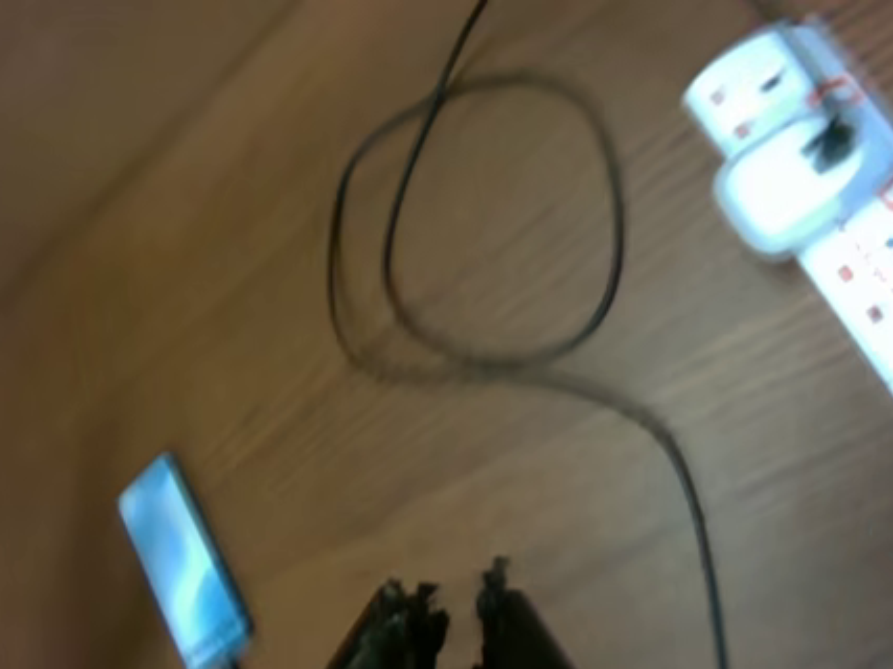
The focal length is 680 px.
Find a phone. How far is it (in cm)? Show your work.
Position in the image: (189, 578)
Opposite edges: (140, 476), (227, 661)
Size in pixels = √((227 - 140)² + (661 - 476)²) = 204 px
True size ≈ 16.3 cm
Depth = focal length × true size / size in pixels = 680 × 16.3 / 204 = 54.3 cm
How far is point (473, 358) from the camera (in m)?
0.422
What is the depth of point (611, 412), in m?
0.381
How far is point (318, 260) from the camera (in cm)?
48.2
